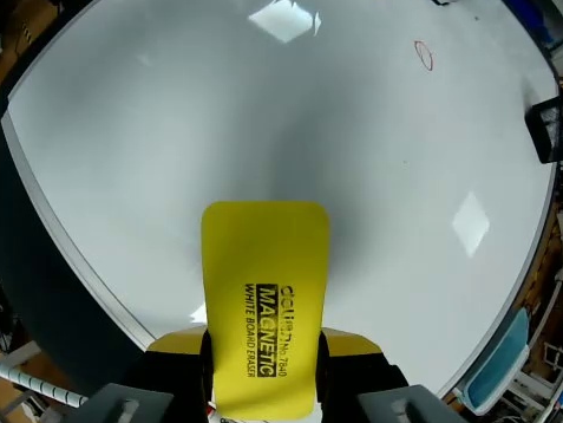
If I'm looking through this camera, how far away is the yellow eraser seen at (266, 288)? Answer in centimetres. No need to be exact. 9 centimetres.
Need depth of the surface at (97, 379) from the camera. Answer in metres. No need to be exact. 0.13 metres.
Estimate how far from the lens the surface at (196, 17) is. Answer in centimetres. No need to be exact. 16 centimetres.
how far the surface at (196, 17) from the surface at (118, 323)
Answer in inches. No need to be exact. 10 inches.
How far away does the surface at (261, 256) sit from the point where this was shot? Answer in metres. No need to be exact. 0.09 metres.
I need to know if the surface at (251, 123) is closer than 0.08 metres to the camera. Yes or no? No.
